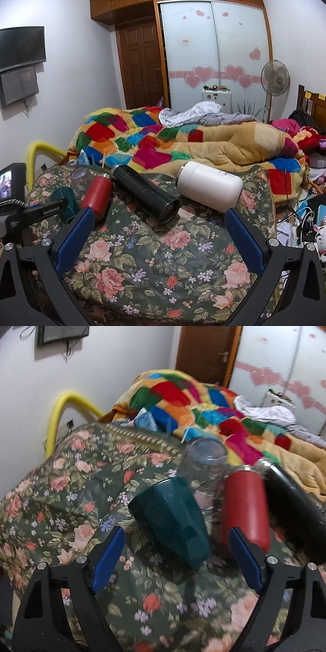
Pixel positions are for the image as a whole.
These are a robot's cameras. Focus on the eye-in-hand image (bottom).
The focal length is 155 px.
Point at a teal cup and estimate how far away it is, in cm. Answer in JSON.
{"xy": [171, 520], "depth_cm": 13.7}
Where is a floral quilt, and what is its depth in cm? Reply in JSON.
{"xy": [58, 486], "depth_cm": 24.6}
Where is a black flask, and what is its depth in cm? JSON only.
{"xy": [299, 514], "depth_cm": 17.2}
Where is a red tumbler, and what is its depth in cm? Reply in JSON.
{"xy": [245, 506], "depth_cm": 16.2}
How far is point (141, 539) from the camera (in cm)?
18.7
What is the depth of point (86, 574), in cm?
6.2
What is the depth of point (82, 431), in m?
0.438
